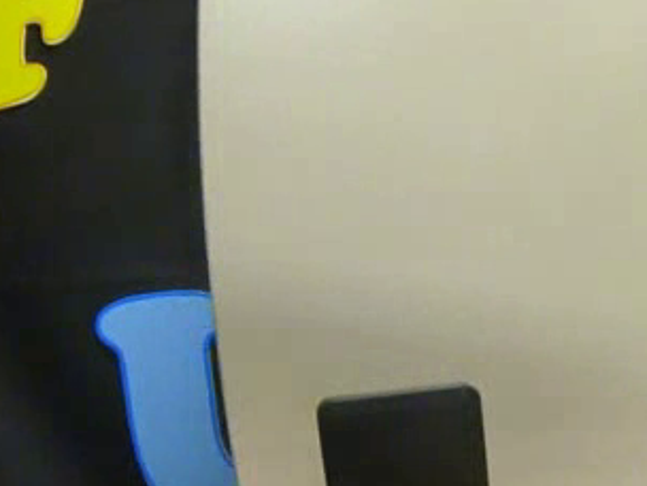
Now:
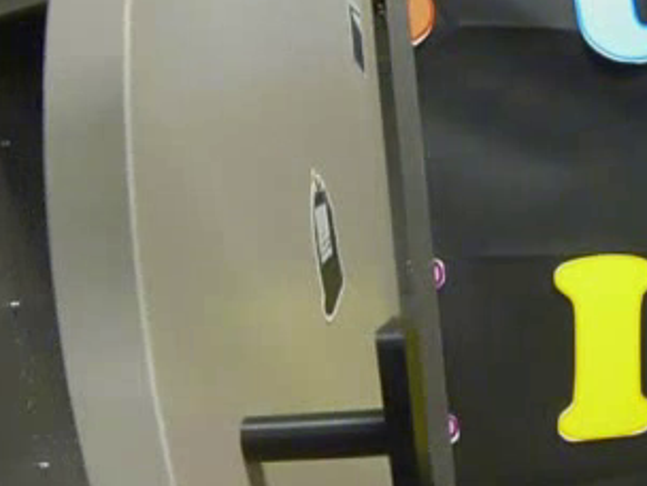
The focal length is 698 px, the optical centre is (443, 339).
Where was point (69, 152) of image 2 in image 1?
moved
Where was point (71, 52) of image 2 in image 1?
moved
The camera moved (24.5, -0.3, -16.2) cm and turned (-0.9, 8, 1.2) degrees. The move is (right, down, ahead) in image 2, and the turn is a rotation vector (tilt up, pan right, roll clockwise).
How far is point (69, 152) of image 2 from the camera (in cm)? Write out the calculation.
Match in image 1: it moved, so can't triangulate
Depth ≈ 10.3 cm
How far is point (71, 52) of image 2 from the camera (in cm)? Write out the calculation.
Match in image 1: it moved, so can't triangulate
Depth ≈ 10.1 cm
